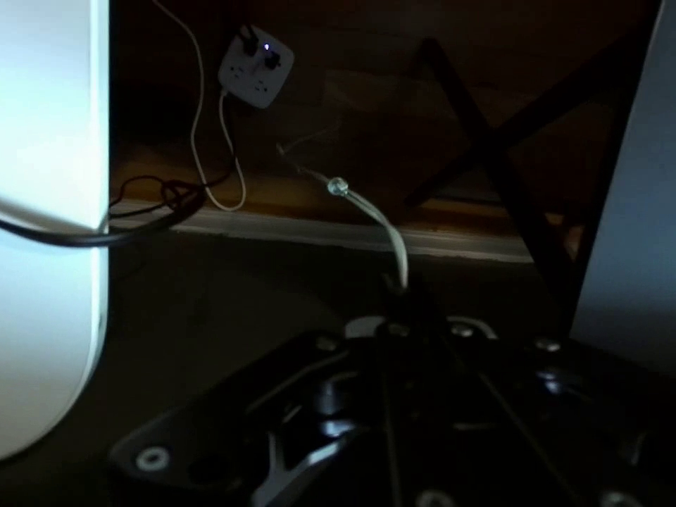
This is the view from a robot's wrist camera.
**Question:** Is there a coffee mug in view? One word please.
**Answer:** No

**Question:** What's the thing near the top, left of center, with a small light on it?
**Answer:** a white power strip

**Question:** How far are the white square power strip near (255, 68) and the brown wooden floor near (373, 95) from each other, in mm? A rough figure will do.
**Answer:** 205 mm

**Question:** How far would I have to move to get from the surface at (253, 158) to the surface at (211, 61) in a straight line, in mm? A rough figure will do.
**Answer:** 173 mm

**Question:** I need to know: is the surface at (211, 61) over 390 mm from the camera? Write 1 for yes and 0 for no.
**Answer:** 1

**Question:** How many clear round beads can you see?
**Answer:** There is one clear round bead.

